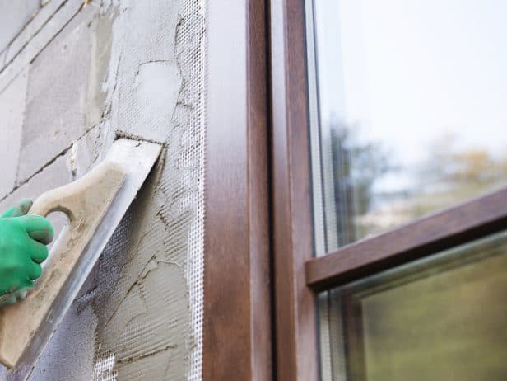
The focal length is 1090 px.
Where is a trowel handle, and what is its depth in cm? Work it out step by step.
Position in the image: (60, 257)
Opposite edges: (1, 361), (108, 162)
Apparent size = √((108 - 1)² + (361 - 162)²) = 226 px
Physical size ≈ 20.0 cm
Depth = focal length · physical size / apparent size = 1090 · 20.0 / 226 = 96.5 cm
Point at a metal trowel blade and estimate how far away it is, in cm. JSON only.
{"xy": [20, 374], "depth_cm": 96.1}
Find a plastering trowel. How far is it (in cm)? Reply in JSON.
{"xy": [64, 263], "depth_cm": 96.8}
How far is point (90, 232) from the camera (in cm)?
96.5
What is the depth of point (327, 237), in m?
0.849
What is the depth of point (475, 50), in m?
0.798
